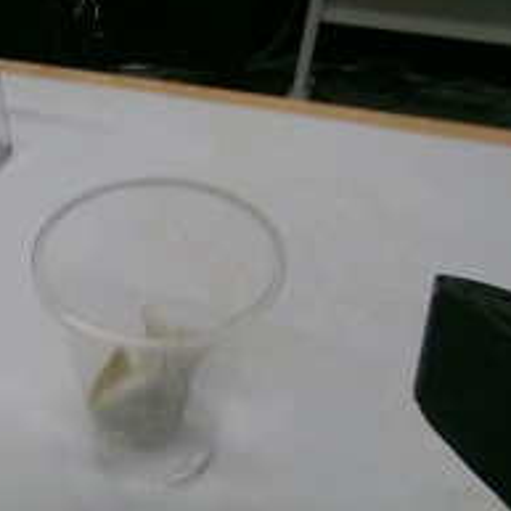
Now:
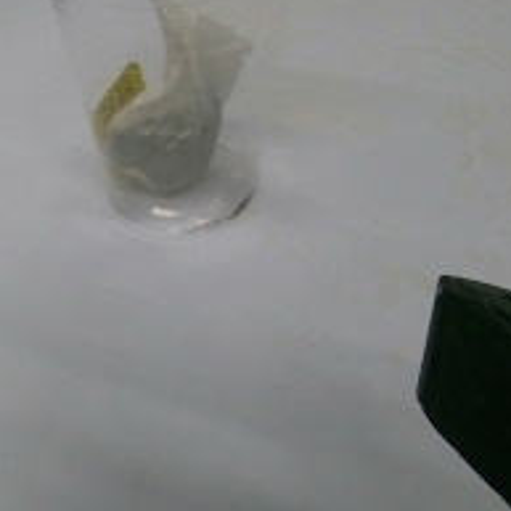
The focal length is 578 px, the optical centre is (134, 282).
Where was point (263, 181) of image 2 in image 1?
[224, 436]
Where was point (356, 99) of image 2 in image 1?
[296, 352]
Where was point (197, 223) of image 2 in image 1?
[169, 478]
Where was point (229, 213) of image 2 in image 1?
[196, 469]
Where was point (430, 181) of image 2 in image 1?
[356, 442]
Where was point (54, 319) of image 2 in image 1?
out of view
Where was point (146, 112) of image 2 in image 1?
[132, 399]
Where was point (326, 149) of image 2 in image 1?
[274, 404]
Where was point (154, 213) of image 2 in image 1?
[136, 469]
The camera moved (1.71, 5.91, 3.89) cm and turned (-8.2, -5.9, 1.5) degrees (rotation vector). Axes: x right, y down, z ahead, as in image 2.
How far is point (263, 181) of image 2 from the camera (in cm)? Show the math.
Match in image 1: (224, 436)
Lens distortion: small
Corrected for the turn = (224, 436) rotated by (8.2, 5.9, -1.5) degrees = (286, 349)
Disparity in y = 349 - 181 = 168 px
Pixels from centre = 349 - 282 = 67 px
Depth = (focal length · move down - pixels from centre · move ahead) / disparity = (578 · 5.91 - 67 · 3.89) / 168 = (3415.98 - 260.63) / 168 = 3155.35 / 168 = 18.8 cm
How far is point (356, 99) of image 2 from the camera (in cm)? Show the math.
Match in image 1: (296, 352)
Lens distortion: small
Corrected for the turn = (296, 352) rotated by (8.2, 5.9, -1.5) degrees = (362, 265)
Disparity in y = 265 - 99 = 166 px
Pixels from centre = 265 - 282 = -17 px
Depth = (focal length · move down - pixels from centre · move ahead) / disparity = (578 · 5.91 - (-17) · 3.89) / 166 = (3415.98 - (-66.13)) / 166 = 3482.11 / 166 = 21.0 cm
